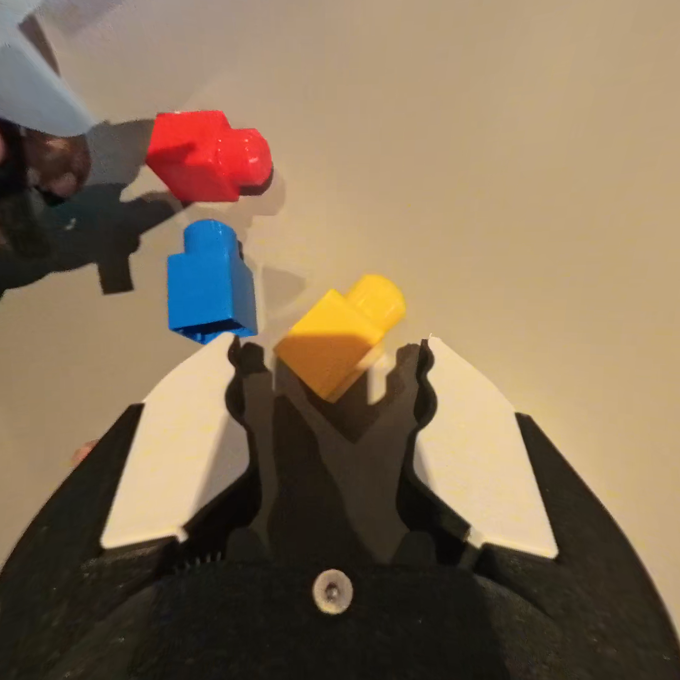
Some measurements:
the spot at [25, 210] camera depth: 14 centimetres
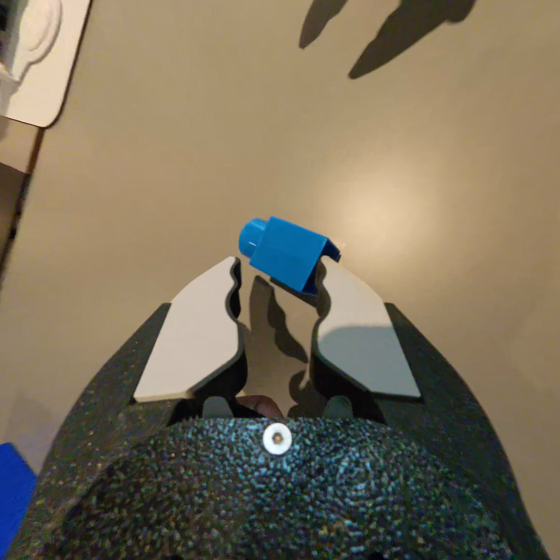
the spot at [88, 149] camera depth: 25 centimetres
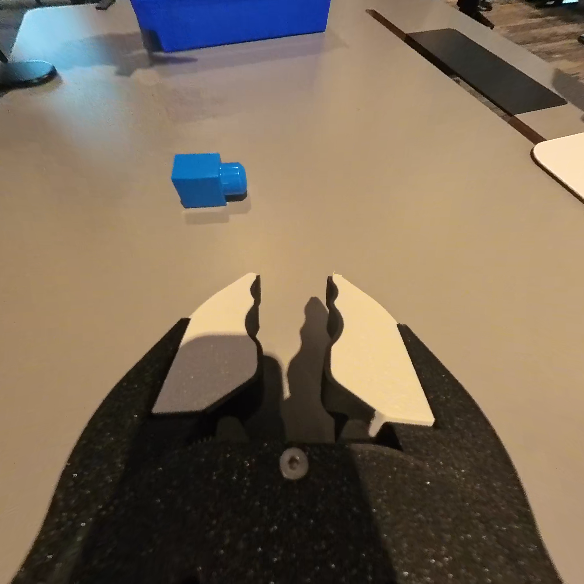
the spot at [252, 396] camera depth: 7 centimetres
